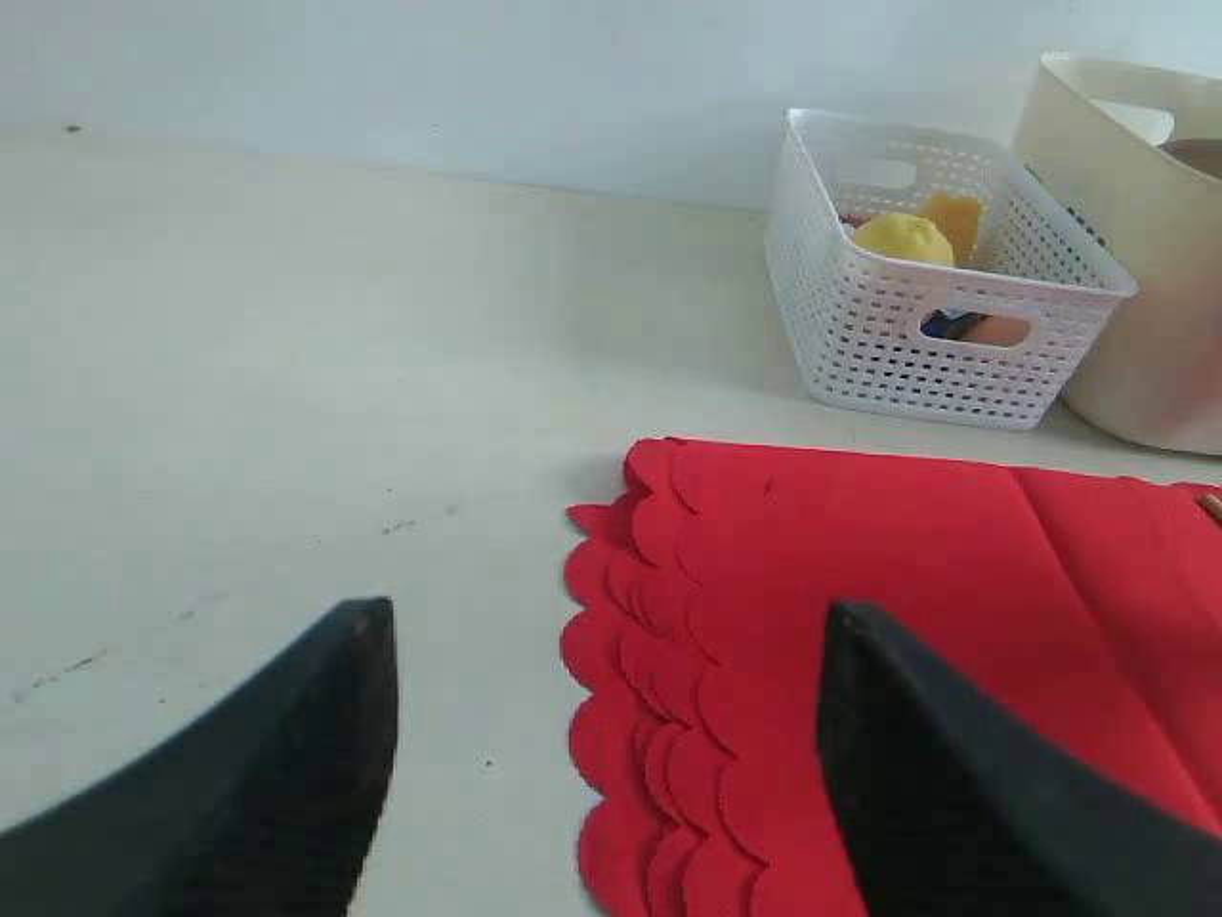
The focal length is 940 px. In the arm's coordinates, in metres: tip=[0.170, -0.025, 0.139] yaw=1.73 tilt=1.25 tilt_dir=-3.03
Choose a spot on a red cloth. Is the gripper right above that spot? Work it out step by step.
Red cloth: at (1066, 587)
Where the gripper would land: below the picture
Offset right in the picture: about 0.219 m
Offset up in the picture: about 0.189 m
Picture right, in the arm's axes = (cos(yaw), sin(yaw)) = (cos(1.73), sin(1.73)) = (-0.159, 0.987)
Picture up, in the arm's axes = (-sin(yaw), cos(yaw)) = (-0.987, -0.159)
Move = offset right * picture right + offset up * picture up = 0.219 * (-0.159, 0.987) + 0.189 * (-0.987, -0.159) = (-0.221, 0.186) m
Target = tip + move = (0.170, -0.025) + (-0.221, 0.186) = (-0.051, 0.161) m
Length of the move = sqrt((-0.221)^2 + 0.186^2) = 0.289 m
Lined up (within 0.02 m)? 0.289 >= 0.02, so no
